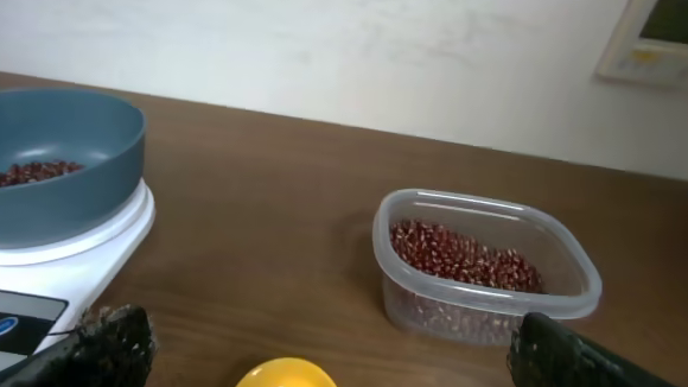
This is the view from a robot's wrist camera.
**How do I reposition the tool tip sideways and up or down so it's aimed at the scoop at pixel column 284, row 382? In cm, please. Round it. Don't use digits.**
three centimetres to the left, twelve centimetres down

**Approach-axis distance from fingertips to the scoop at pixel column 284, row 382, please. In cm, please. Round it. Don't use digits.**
eight centimetres

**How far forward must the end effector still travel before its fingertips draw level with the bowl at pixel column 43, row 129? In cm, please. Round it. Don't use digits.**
twenty-seven centimetres

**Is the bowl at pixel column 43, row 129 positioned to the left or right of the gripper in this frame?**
left

